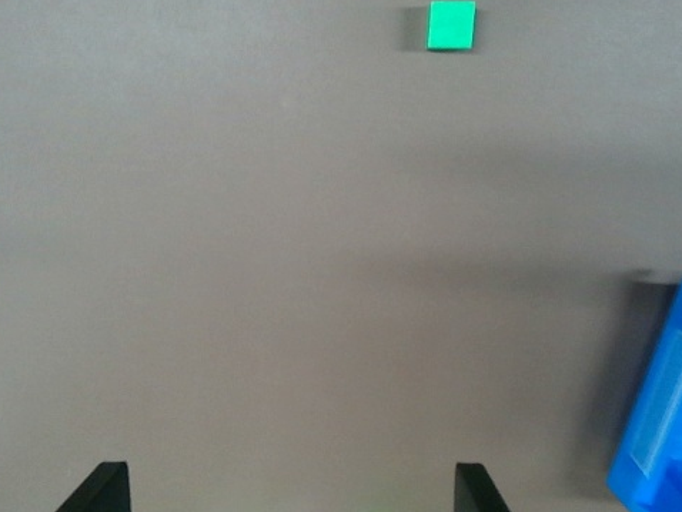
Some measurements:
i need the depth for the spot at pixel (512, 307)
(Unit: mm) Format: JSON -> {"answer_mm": 568}
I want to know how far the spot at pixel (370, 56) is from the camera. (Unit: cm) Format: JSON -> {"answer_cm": 50.6}
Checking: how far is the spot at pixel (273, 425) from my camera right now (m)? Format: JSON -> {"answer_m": 0.621}
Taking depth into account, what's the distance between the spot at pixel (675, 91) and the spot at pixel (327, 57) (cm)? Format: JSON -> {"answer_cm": 31.1}
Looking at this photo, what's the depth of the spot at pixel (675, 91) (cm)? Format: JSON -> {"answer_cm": 50.3}
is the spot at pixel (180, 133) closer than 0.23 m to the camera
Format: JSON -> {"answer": false}
